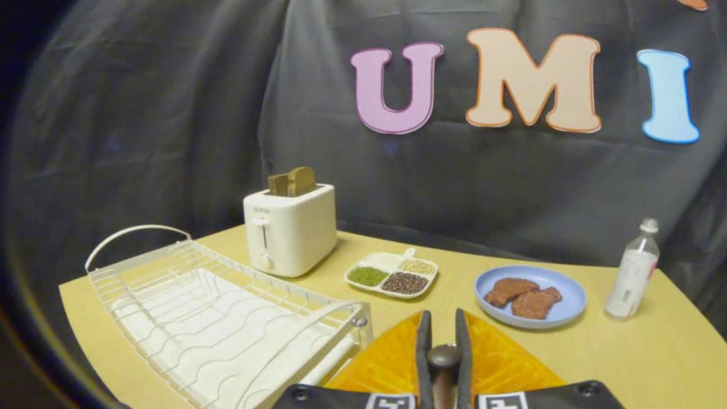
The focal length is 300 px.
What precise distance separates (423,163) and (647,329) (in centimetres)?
69.7

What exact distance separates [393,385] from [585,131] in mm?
744

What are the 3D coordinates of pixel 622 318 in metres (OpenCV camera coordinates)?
(0.407, 0.229, 0.312)

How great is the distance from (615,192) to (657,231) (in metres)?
0.185

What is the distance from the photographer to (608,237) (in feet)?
1.822

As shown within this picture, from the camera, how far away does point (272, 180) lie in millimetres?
593

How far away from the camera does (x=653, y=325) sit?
26.7 centimetres

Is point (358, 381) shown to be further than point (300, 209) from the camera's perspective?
No

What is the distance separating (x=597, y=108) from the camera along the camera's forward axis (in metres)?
0.511

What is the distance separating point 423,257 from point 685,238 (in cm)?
73.2

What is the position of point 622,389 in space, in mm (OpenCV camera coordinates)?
(294, 282, 185)

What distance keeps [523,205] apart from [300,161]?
2.398 ft

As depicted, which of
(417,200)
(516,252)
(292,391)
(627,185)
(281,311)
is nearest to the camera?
(292,391)

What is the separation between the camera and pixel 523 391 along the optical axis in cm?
6.0

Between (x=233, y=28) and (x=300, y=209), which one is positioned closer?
(x=300, y=209)

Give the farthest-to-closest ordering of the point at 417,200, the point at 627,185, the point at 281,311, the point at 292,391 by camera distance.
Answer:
the point at 417,200 > the point at 627,185 > the point at 281,311 > the point at 292,391

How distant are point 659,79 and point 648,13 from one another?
257 mm

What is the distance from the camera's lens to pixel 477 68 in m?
0.647

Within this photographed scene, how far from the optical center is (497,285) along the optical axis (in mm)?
479

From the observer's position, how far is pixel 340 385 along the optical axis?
0.082 meters

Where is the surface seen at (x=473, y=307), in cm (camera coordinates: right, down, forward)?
(17.6, 20.3, 44.7)

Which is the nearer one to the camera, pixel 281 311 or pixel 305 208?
pixel 281 311

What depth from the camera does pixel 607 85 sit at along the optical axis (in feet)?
1.576
